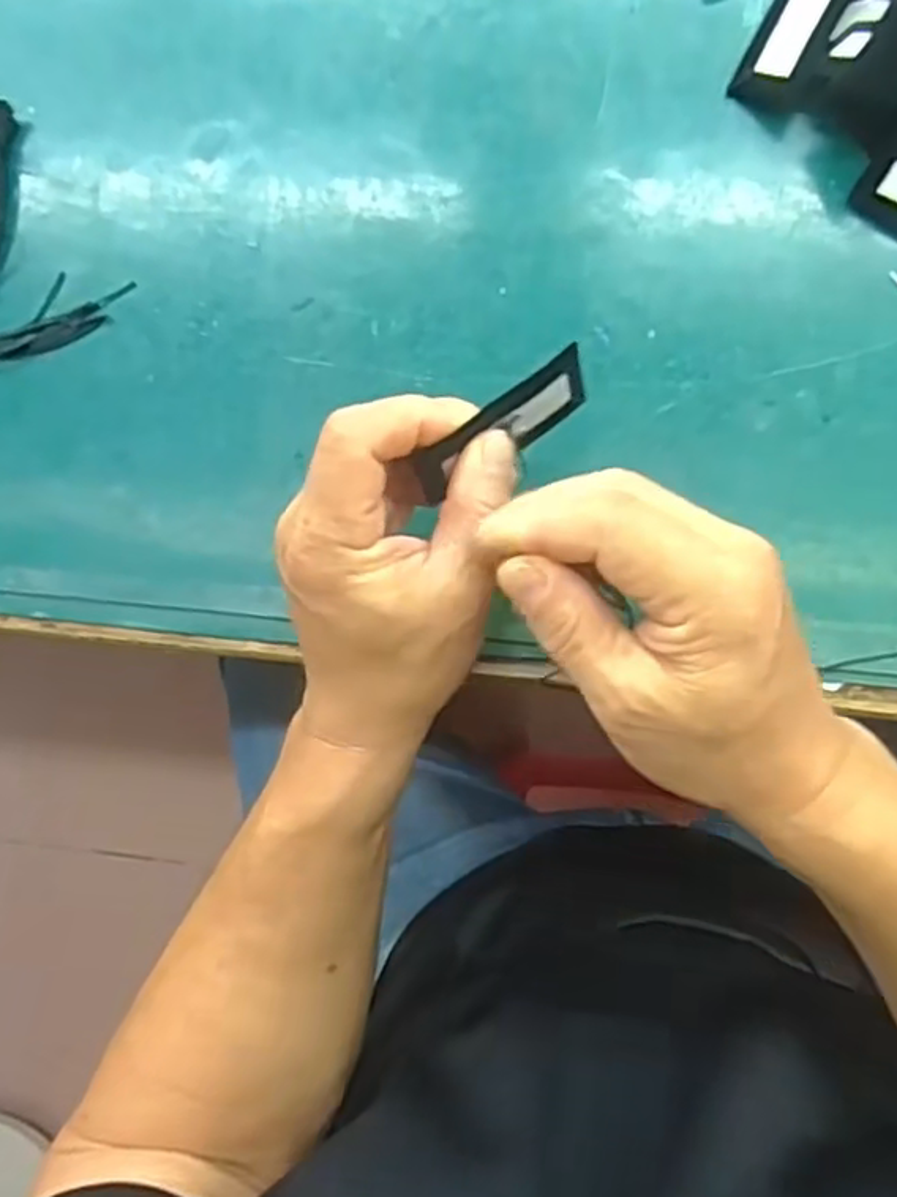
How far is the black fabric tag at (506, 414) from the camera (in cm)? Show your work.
Endpoints: (417, 485), (581, 370)
Physical size ≈ 7.2 cm
Apparent size = sqrt((581 - 417)^2 + (485 - 370)^2) = 200 px
Focal length ≈ 940 px
Distance from the camera = focal length * physical size / apparent size = 940 * 7.2 / 200 = 33.8 cm
